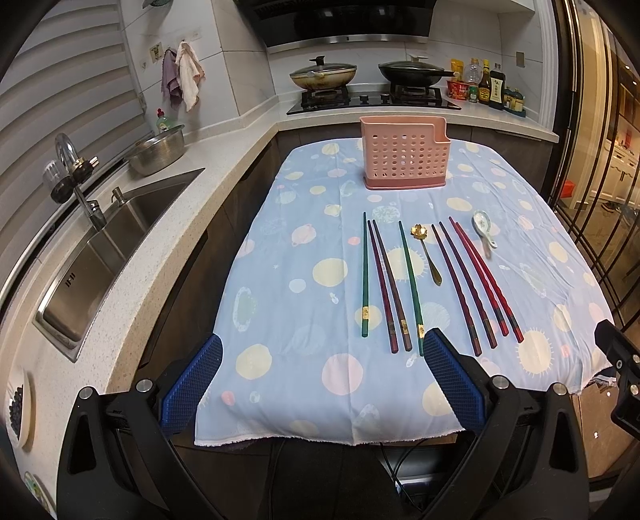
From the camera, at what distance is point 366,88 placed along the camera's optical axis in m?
1.157

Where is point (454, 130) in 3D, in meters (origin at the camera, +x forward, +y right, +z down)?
(0.783, 0.536, -0.518)

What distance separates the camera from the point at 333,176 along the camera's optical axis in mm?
554

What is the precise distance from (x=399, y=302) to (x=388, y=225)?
0.525ft

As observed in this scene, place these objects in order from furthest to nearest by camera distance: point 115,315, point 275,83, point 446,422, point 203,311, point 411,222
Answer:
point 275,83, point 203,311, point 411,222, point 115,315, point 446,422

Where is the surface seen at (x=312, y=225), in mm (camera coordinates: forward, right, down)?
(435, -14, -60)

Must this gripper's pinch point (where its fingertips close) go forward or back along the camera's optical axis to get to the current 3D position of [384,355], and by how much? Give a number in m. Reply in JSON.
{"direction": "forward", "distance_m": 0.127}

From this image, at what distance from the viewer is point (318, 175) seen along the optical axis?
567 mm

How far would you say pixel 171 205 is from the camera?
18.63 inches

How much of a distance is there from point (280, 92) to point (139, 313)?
1.447 meters

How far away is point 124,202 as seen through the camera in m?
0.624

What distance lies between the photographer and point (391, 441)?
221 mm

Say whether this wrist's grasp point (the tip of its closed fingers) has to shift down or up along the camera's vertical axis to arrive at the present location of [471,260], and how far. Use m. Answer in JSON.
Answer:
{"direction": "up", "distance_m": 0.033}

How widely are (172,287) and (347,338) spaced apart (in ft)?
0.947

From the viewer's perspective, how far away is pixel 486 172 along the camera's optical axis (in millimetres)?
511

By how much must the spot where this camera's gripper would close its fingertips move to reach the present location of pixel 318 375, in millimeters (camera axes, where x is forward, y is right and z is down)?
(122, -2, 93)

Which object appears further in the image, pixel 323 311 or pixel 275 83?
pixel 275 83

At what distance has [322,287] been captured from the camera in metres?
0.339

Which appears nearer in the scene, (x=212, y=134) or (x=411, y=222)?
(x=411, y=222)

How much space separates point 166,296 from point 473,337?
439 mm

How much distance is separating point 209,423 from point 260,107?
120.0 cm

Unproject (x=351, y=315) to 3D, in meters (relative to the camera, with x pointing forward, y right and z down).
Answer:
(0.302, 0.039, 0.070)

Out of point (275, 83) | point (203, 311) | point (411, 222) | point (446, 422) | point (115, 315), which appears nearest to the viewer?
point (446, 422)

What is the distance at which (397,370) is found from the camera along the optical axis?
0.243 m

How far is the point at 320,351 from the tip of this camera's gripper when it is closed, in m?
0.160

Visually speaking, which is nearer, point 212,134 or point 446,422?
point 446,422

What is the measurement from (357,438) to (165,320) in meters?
0.322
